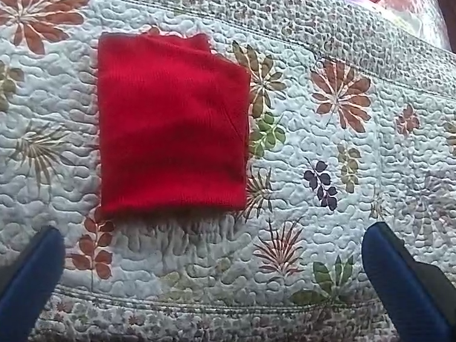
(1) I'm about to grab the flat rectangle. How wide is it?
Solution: Roughly 9.2 inches.
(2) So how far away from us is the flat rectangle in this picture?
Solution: Roughly 21.1 inches.
